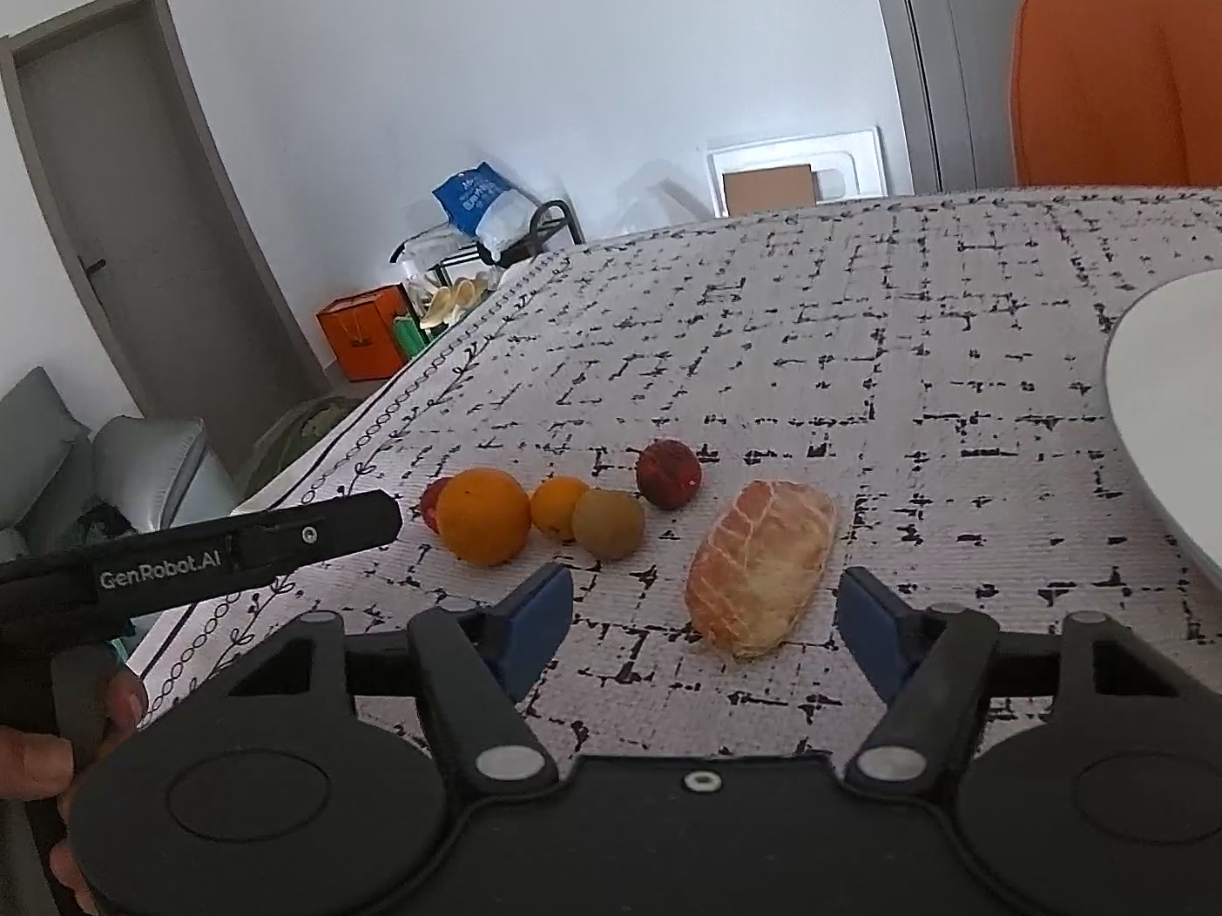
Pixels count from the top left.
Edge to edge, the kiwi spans 3 centimetres.
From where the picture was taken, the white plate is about 18 centimetres away.
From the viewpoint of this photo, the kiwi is 22 centimetres away.
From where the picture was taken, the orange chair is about 52 centimetres away.
